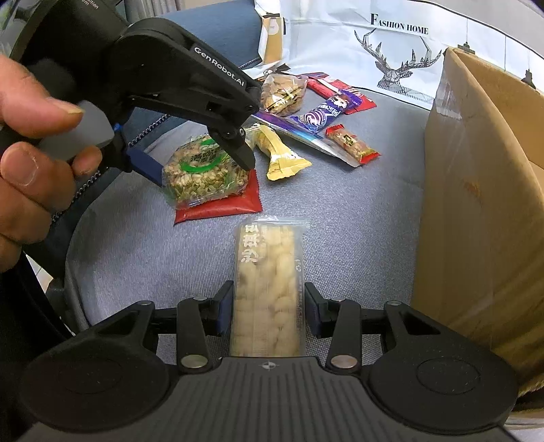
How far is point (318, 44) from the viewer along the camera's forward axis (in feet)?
1.47

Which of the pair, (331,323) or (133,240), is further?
(133,240)

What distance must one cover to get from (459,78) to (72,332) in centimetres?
39.5

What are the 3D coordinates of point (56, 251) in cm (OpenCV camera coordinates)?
(-20.0, 2.2, 17.7)

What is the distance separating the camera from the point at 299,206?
22.1 cm

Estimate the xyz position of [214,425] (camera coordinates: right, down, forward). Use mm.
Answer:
(-10, 37, 37)

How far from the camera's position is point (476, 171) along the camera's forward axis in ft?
0.32

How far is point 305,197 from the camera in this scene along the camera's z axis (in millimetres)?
228

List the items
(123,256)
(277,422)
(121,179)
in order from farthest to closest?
(121,179) → (123,256) → (277,422)

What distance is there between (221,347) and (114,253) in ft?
0.43

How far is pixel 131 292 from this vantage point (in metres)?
0.17

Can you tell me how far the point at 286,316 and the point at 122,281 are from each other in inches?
5.58

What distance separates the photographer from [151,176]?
20.7 centimetres

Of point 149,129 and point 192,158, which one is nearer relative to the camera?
point 192,158

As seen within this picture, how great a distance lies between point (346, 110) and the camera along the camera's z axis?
324 mm

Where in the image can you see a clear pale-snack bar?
[268,285]

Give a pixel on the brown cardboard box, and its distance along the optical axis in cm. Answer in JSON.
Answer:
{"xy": [482, 210], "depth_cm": 8.6}

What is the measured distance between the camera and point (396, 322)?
7.2 centimetres
